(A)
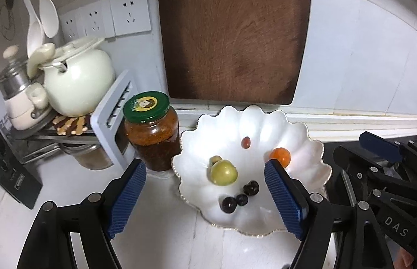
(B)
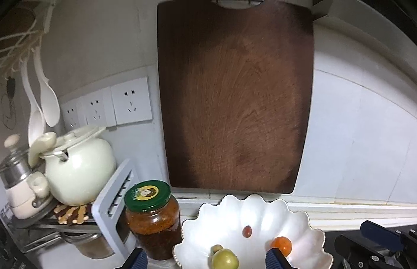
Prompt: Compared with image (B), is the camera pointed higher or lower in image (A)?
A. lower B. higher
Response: A

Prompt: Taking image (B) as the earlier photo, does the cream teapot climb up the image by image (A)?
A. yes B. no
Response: A

